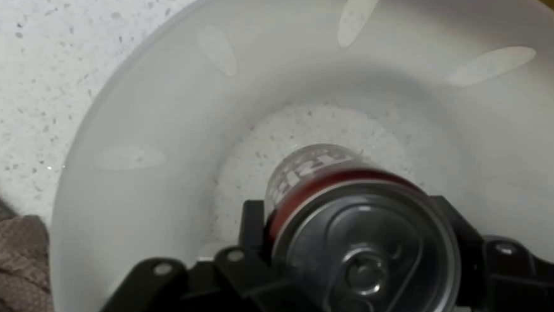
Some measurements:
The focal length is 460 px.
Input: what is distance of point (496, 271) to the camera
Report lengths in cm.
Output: I'd estimate 11.6 centimeters.
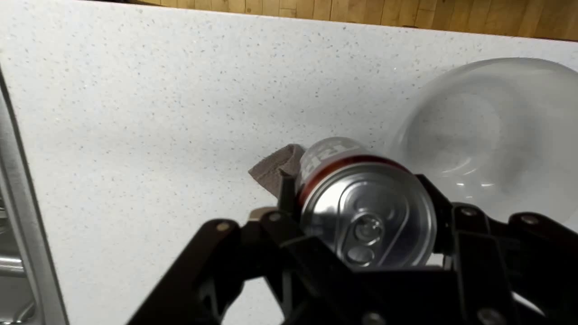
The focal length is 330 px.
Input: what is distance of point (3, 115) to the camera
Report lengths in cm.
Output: I'd estimate 39.1 centimeters.
